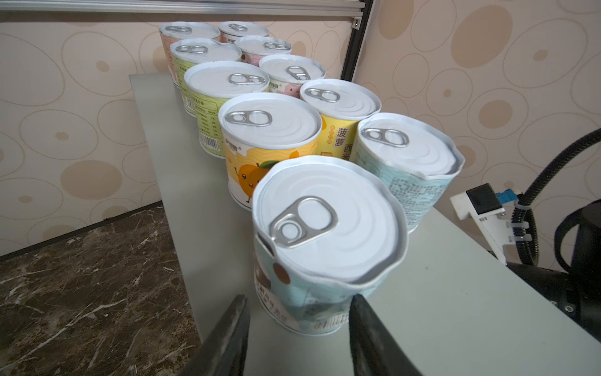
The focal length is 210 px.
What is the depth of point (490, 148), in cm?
49.8
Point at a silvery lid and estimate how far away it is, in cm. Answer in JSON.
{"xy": [339, 98], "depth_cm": 19.3}
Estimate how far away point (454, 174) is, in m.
0.131
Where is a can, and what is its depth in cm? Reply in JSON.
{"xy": [303, 204], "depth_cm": 9.4}
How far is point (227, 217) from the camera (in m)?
0.164
